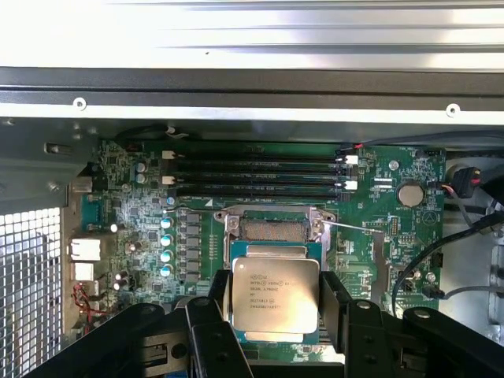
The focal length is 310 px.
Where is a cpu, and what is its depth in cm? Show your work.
Pixel: (275, 292)
Opposite edges: (271, 340), (275, 244)
Size in the image = sqrt((275 - 271)^2 + (340 - 244)^2) = 96 px
Actual size ≈ 4.3 cm
Depth = focal length * actual size / size in the image = 310 * 4.3 / 96 = 13.9 cm
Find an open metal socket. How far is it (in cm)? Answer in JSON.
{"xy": [273, 228], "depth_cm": 26.3}
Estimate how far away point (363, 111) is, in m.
0.112
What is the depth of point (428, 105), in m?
0.112
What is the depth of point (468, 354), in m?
0.079
